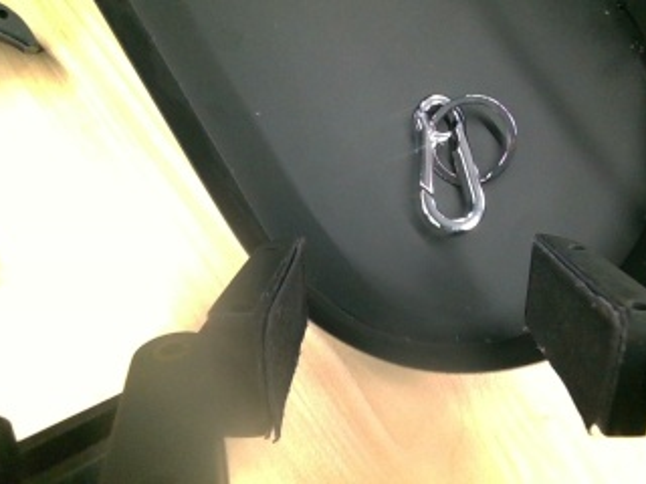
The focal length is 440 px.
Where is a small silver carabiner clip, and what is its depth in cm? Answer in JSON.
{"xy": [437, 109], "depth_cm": 15.6}
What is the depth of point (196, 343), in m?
0.068
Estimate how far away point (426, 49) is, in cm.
15.7
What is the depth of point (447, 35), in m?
0.156
